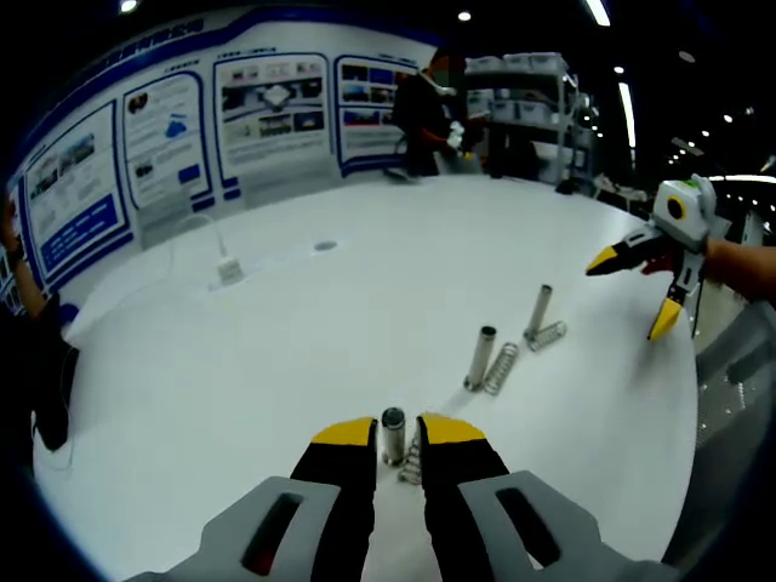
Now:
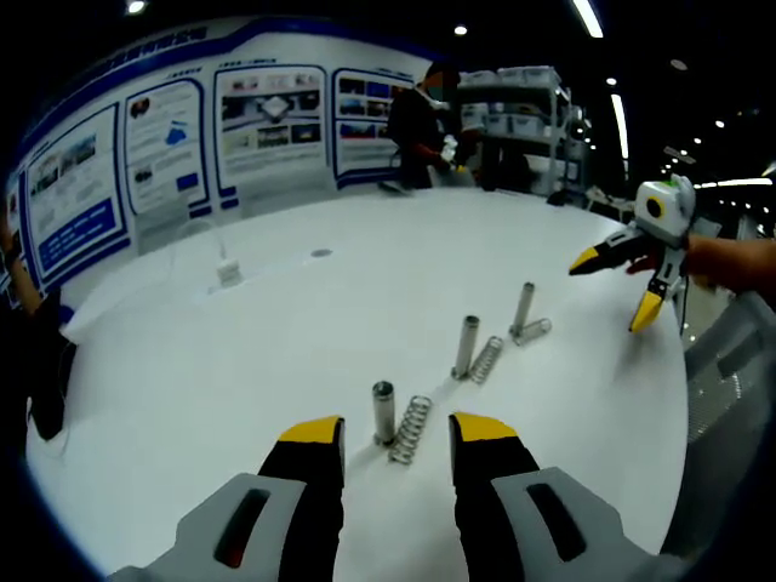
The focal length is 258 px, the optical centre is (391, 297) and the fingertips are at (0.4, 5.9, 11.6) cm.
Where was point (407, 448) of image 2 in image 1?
[417, 466]
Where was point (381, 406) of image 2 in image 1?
[390, 431]
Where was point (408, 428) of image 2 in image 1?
[418, 447]
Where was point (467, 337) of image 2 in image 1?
[483, 349]
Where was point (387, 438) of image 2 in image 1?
[396, 457]
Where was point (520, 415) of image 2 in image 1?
[532, 427]
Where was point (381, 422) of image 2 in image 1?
[390, 443]
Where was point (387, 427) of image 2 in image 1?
[396, 447]
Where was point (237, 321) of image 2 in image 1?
[238, 323]
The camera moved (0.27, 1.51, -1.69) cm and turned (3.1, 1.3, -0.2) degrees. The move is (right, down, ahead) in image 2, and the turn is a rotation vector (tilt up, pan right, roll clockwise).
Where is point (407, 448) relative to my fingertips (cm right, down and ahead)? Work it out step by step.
In image 1: (417, 466)
Lens distortion: too large to triangulate
Depth by eye ≈ 14.9 cm
Right of the camera ≈ 1.0 cm
Down from the camera ≈ 10.0 cm
Offset = (right, down, depth) - fingertips = (1.0, 10.0, 14.9) - (0.4, 5.9, 11.6) = (0.6, 4.1, 3.3) cm
Between the fingers? no
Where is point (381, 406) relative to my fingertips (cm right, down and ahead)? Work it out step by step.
In image 1: (390, 431)
Lens distortion: too large to triangulate
Depth by eye ≈ 12.7 cm
Right of the camera ≈ -0.5 cm
Down from the camera ≈ 5.8 cm
Offset = (right, down, depth) - fingertips = (-0.5, 5.8, 12.7) - (0.4, 5.9, 11.6) = (-0.9, -0.1, 1.1) cm
Between the fingers? maybe
